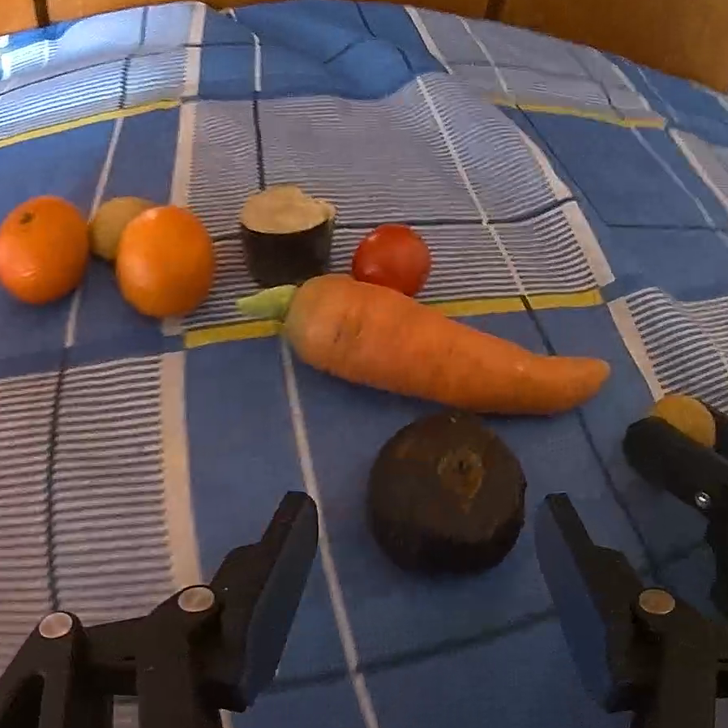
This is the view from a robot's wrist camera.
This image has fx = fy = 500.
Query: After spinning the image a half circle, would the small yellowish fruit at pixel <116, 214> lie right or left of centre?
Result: Right
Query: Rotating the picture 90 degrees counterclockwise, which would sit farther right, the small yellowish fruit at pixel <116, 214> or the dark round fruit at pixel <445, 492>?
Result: The dark round fruit
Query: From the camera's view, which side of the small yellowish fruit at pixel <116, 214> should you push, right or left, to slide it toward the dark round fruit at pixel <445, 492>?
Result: Left
